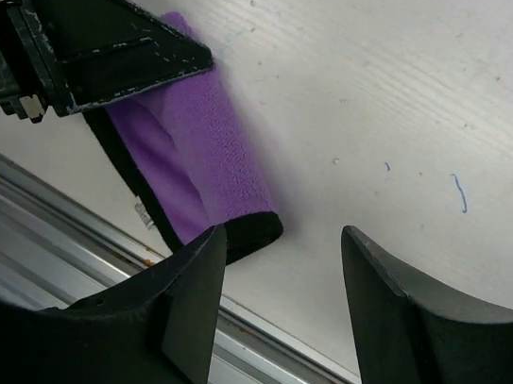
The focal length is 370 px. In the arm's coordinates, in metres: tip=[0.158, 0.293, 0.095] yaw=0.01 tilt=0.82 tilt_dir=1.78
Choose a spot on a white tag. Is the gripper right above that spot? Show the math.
White tag: pixel (139, 205)
Spot straight below the gripper: (312, 208)
Error right in the picture: about -0.120 m
Error up in the picture: about -0.001 m
Picture right, in the arm's axes = (cos(yaw), sin(yaw)) = (cos(0.01), sin(0.01)) = (1.000, 0.010)
Picture up, in the arm's axes = (-sin(yaw), cos(yaw)) = (-0.010, 1.000)
Move = error right * picture right + error up * picture up = -0.120 * (1.000, 0.010) + (-0.001) * (-0.010, 1.000) = (-0.120, -0.002) m
Goal = tip + move = (0.158, 0.293) + (-0.120, -0.002) = (0.038, 0.291) m
Distance to move = sqrt((-0.120)^2 + (-0.002)^2) = 0.120 m
Lined up (within 0.02 m)? 0.120 >= 0.02, so no
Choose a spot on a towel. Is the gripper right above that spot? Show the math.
Towel: pixel (175, 141)
Spot straight below the gripper: (312, 208)
Error right in the picture: about -0.079 m
Error up in the picture: about 0.041 m
Picture right, in the arm's axes = (cos(yaw), sin(yaw)) = (cos(0.01), sin(0.01)) = (1.000, 0.010)
Picture up, in the arm's axes = (-sin(yaw), cos(yaw)) = (-0.010, 1.000)
Move = error right * picture right + error up * picture up = -0.079 * (1.000, 0.010) + 0.041 * (-0.010, 1.000) = (-0.079, 0.040) m
Goal = tip + move = (0.158, 0.293) + (-0.079, 0.040) = (0.079, 0.333) m
Distance to move = sqrt((-0.079)^2 + 0.040^2) = 0.089 m
Lined up (within 0.02 m)? 0.089 >= 0.02, so no
